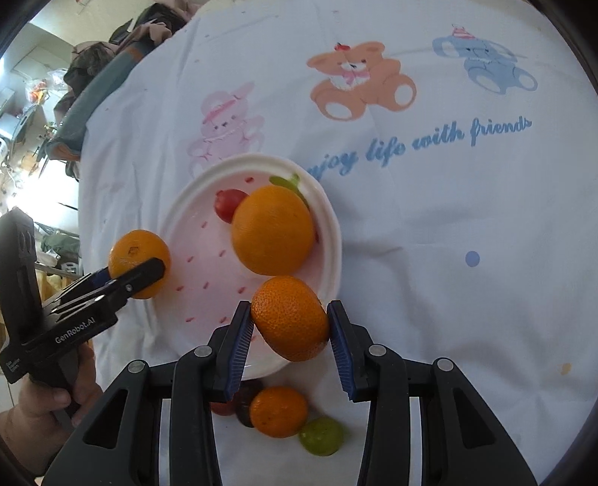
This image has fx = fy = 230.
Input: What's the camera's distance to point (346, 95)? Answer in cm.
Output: Around 19 cm
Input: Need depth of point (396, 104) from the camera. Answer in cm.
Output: Around 16 cm
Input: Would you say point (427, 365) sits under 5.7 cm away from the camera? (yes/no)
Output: No
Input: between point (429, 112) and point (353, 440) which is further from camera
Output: Point (429, 112)
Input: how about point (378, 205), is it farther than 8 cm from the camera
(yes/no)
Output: Yes
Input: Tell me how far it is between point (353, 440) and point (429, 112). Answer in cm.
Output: Around 26 cm
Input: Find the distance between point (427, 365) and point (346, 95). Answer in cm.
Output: Around 22 cm
